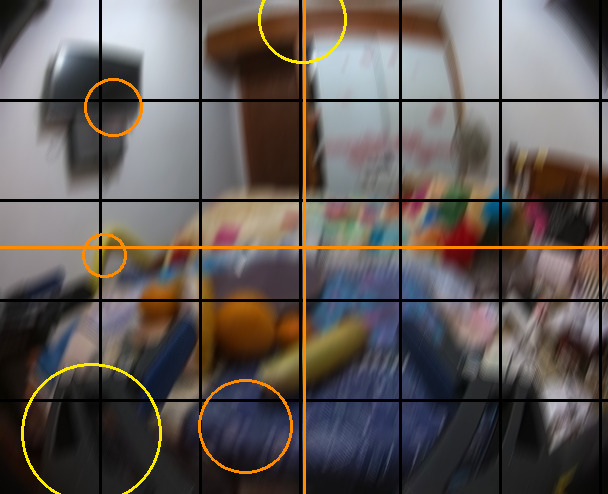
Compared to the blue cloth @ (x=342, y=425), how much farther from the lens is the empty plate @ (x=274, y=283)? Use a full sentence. Subtracting the depth of the blue cloth @ (x=342, y=425) from that of the empty plate @ (x=274, y=283) gives 227 mm.
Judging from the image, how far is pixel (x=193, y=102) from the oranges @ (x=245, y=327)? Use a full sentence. The estimated distance from the oranges @ (x=245, y=327) to pixel (x=193, y=102) is 2378 mm.
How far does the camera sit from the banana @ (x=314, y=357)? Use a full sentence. The camera sees the banana @ (x=314, y=357) at a depth of 179 mm.
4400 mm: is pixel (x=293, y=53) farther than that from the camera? No.
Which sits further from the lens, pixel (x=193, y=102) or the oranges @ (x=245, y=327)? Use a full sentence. Between pixel (x=193, y=102) and the oranges @ (x=245, y=327), the one that lies farther from the camera is pixel (x=193, y=102).
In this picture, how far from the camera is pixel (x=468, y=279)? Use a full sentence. From the viewpoint of this photo, pixel (x=468, y=279) is 529 mm away.
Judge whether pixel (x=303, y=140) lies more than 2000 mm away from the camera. Yes.
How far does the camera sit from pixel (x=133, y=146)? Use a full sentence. From the viewpoint of this photo, pixel (x=133, y=146) is 1182 mm away.
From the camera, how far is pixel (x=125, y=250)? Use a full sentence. Seen from the camera, pixel (x=125, y=250) lies at a depth of 1185 mm.
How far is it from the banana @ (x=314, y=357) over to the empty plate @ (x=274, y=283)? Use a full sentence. Between the banana @ (x=314, y=357) and the empty plate @ (x=274, y=283), the distance is 195 mm.
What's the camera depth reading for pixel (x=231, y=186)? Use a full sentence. The z-distance from the camera to pixel (x=231, y=186) is 2658 mm.
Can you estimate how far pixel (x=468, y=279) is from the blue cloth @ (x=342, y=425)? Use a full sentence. Between the blue cloth @ (x=342, y=425) and pixel (x=468, y=279), the distance is 599 mm.
